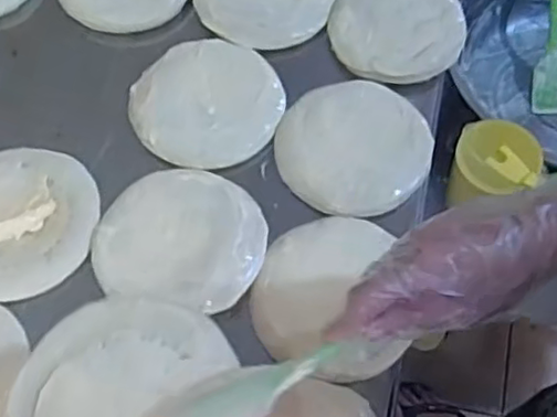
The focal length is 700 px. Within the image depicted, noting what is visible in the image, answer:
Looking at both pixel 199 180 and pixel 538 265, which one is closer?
pixel 538 265

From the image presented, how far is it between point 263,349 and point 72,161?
0.864ft

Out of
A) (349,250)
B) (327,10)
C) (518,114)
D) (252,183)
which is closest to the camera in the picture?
(349,250)

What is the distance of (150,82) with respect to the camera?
0.716 m

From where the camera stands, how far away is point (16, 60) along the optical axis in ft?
2.516

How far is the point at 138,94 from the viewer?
28.13 inches

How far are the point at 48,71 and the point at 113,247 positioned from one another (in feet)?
0.780

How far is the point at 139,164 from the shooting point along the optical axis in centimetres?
69.0

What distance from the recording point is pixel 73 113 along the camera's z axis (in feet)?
2.376

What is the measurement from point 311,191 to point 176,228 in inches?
5.08

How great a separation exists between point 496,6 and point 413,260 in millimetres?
725

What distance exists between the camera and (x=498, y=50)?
3.362ft

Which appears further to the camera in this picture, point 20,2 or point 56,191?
point 20,2

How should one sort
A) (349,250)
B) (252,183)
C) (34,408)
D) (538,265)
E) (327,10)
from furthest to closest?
(327,10), (252,183), (349,250), (34,408), (538,265)

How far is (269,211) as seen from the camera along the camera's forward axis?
0.671 metres

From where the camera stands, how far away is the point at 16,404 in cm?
46.0

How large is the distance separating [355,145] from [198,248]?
0.179 metres

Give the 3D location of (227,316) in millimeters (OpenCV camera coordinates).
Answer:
(-44, 93, 610)

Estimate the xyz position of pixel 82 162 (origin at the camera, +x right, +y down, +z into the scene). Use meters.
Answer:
(-0.187, -0.044, 0.691)

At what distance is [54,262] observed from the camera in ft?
2.129

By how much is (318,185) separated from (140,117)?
18.8 centimetres

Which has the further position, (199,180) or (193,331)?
(199,180)

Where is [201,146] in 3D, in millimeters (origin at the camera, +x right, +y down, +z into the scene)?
(-73, -60, 683)
